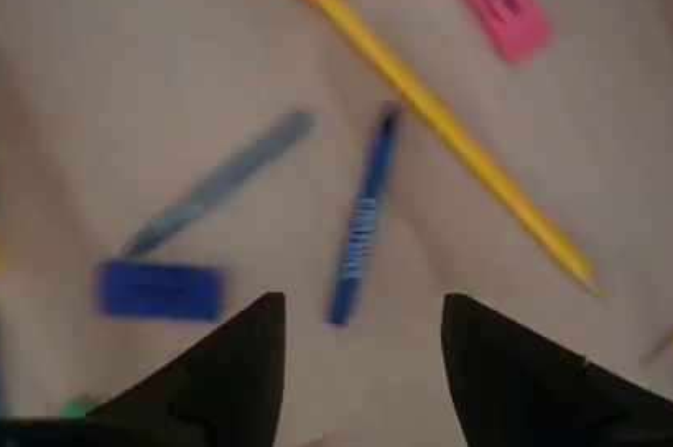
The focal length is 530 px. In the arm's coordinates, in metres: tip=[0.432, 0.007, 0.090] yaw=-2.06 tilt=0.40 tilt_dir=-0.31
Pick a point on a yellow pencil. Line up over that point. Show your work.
Yellow pencil: pixel (430, 110)
Going straight down, the gripper lands at: (372, 289)
Offset right in the image ≈ 0.023 m
Offset up in the image ≈ 0.069 m
Image right, in the arm's axes = (cos(yaw), sin(yaw)) = (cos(-2.06), sin(-2.06)) = (-0.470, -0.883)
Image up, in the arm's axes = (-sin(yaw), cos(yaw)) = (0.883, -0.470)
Move = offset right × image right + offset up × image up = 0.023 × (-0.470, -0.883) + 0.069 × (0.883, -0.470) = (0.050, -0.053) m
Target = tip + move = (0.432, 0.007) + (0.050, -0.053) = (0.482, -0.046) m
Length of the move = √(0.050² + (-0.053)²) = 0.073 m
Lined up to begin with (within 0.02 m)? 0.073 ≥ 0.02, so no
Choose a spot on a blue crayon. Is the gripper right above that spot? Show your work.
Blue crayon: pixel (361, 239)
Going straight down, the gripper lands at: (372, 289)
Offset right in the image ≈ -0.004 m
Offset up in the image ≈ 0.020 m
Image right, in the arm's axes = (cos(yaw), sin(yaw)) = (cos(-2.06), sin(-2.06)) = (-0.470, -0.883)
Image up, in the arm's axes = (-sin(yaw), cos(yaw)) = (0.883, -0.470)
Move = offset right × image right + offset up × image up = -0.004 × (-0.470, -0.883) + 0.020 × (0.883, -0.470) = (0.020, -0.006) m
Target = tip + move = (0.432, 0.007) + (0.020, -0.006) = (0.452, 0.001) m
Length of the move = √(0.020² + (-0.006)²) = 0.021 m
Lined up (within 0.02 m)? 0.021 ≥ 0.02, so no
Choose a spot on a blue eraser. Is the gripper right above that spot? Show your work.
Blue eraser: pixel (160, 291)
Going straight down, the gripper lands at: (372, 289)
Offset right in the image ≈ -0.081 m
Offset up in the image ≈ 0.000 m
Image right, in the arm's axes = (cos(yaw), sin(yaw)) = (cos(-2.06), sin(-2.06)) = (-0.470, -0.883)
Image up, in the arm's axes = (-sin(yaw), cos(yaw)) = (0.883, -0.470)
Move = offset right × image right + offset up × image up = -0.081 × (-0.470, -0.883) + 0.000 × (0.883, -0.470) = (0.038, 0.072) m
Target = tip + move = (0.432, 0.007) + (0.038, 0.072) = (0.470, 0.079) m
Length of the move = √(0.038² + 0.072²) = 0.081 m
Lined up (within 0.02 m)? 0.081 ≥ 0.02, so no
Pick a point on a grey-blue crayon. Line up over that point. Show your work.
Grey-blue crayon: pixel (214, 186)
Going straight down, the gripper lands at: (372, 289)
Offset right in the image ≈ -0.060 m
Offset up in the image ≈ 0.041 m
Image right, in the arm's axes = (cos(yaw), sin(yaw)) = (cos(-2.06), sin(-2.06)) = (-0.470, -0.883)
Image up, in the arm's axes = (-sin(yaw), cos(yaw)) = (0.883, -0.470)
Move = offset right × image right + offset up × image up = -0.060 × (-0.470, -0.883) + 0.041 × (0.883, -0.470) = (0.064, 0.034) m
Target = tip + move = (0.432, 0.007) + (0.064, 0.034) = (0.496, 0.041) m
Length of the move = √(0.064² + 0.034²) = 0.072 m
Lined up to begin with (within 0.02 m)? 0.072 ≥ 0.02, so no
